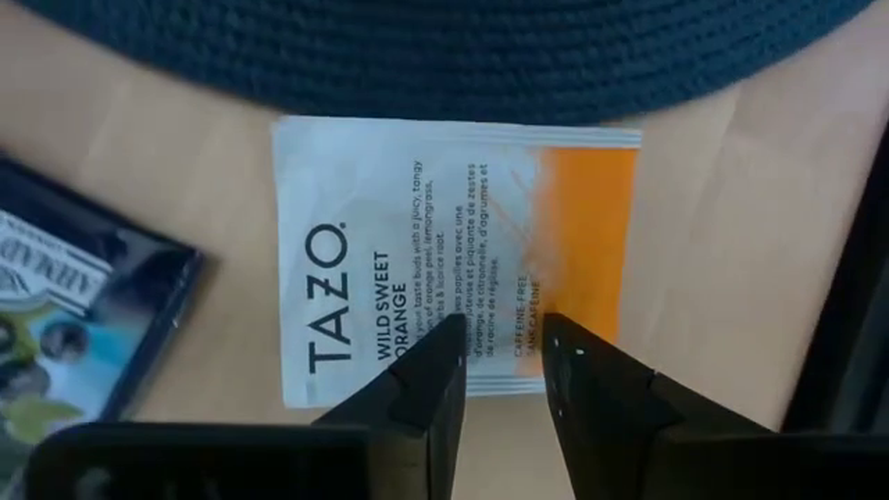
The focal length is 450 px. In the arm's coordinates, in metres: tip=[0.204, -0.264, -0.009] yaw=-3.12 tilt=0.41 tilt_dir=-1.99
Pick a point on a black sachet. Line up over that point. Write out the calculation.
Black sachet: pixel (70, 320)
Where the gripper would land: (489, 333)
Offset right in the image: about -0.092 m
Offset up in the image: about 0.005 m
Image right, in the arm's axes = (cos(yaw), sin(yaw)) = (cos(-3.12), sin(-3.12)) = (-1.000, -0.022)
Image up, in the arm's axes = (-sin(yaw), cos(yaw)) = (0.022, -1.000)
Move = offset right * image right + offset up * image up = -0.092 * (-1.000, -0.022) + 0.005 * (0.022, -1.000) = (0.092, -0.003) m
Target = tip + move = (0.204, -0.264) + (0.092, -0.003) = (0.296, -0.267) m
Length of the move = sqrt(0.092^2 + (-0.003)^2) = 0.092 m
Lined up before moving (within 0.02 m)? 0.092 >= 0.02, so no
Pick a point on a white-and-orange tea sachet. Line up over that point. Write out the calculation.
White-and-orange tea sachet: pixel (416, 250)
Where the gripper would land: (489, 333)
Offset right in the image: about -0.018 m
Offset up in the image: about 0.019 m
Image right, in the arm's axes = (cos(yaw), sin(yaw)) = (cos(-3.12), sin(-3.12)) = (-1.000, -0.022)
Image up, in the arm's axes = (-sin(yaw), cos(yaw)) = (0.022, -1.000)
Move = offset right * image right + offset up * image up = -0.018 * (-1.000, -0.022) + 0.019 * (0.022, -1.000) = (0.018, -0.019) m
Target = tip + move = (0.204, -0.264) + (0.018, -0.019) = (0.222, -0.283) m
Length of the move = sqrt(0.018^2 + (-0.019)^2) = 0.026 m
Lined up before moving (within 0.02 m)? 0.026 >= 0.02, so no
